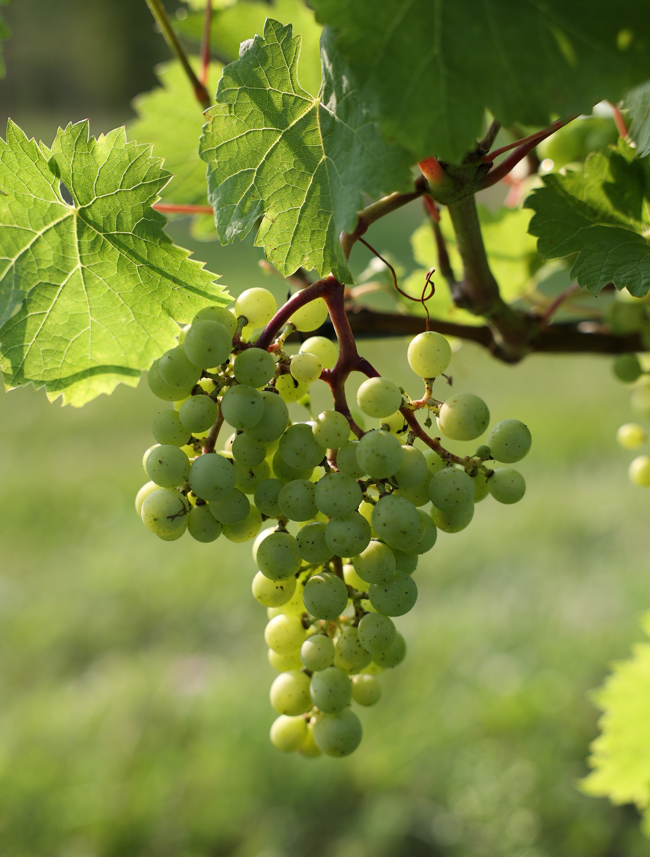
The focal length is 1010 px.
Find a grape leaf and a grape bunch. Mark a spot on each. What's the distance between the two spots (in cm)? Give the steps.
Grape leaf: at (293, 155), depth ~ 32.1 cm
Grape bunch: at (317, 498), depth ~ 31.0 cm
Difference in the image plane ~ 10.8 cm
Depth difference = 32.1 - 31.0 = 1.1 cm
Distance = sqrt(difference in the image plane**2 + depth difference**2) = sqrt(10.8**2 + 1.1**2) = 10.9 cm
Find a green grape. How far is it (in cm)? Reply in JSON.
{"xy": [279, 556], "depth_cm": 32.9}
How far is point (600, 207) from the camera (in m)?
0.355
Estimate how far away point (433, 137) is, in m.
0.269
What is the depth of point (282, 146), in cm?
32.1
